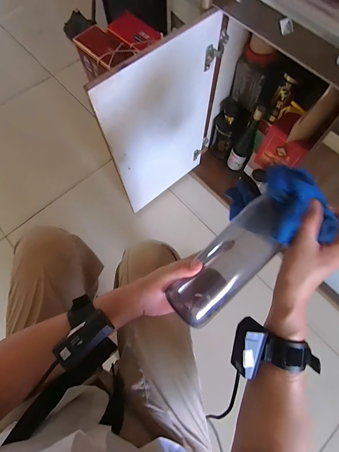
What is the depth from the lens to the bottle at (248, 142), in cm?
89.3
